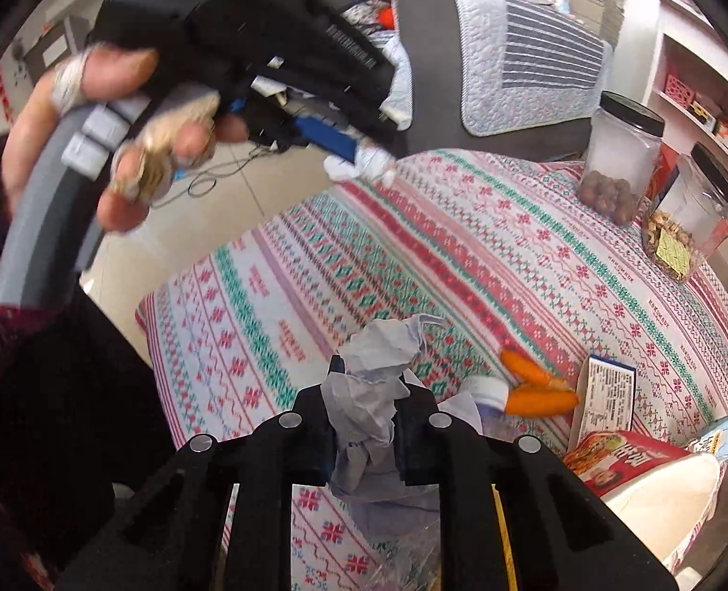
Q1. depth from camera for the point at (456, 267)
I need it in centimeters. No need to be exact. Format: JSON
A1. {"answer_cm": 25}

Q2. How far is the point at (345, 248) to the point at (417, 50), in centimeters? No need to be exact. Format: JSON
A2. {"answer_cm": 46}

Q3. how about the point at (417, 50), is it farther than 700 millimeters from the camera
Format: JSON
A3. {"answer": false}

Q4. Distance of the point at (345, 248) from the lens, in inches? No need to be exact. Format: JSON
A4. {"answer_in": 11}

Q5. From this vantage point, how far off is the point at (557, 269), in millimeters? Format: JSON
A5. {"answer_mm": 237}

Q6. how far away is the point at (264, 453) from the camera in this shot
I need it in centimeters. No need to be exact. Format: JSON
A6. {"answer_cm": 6}

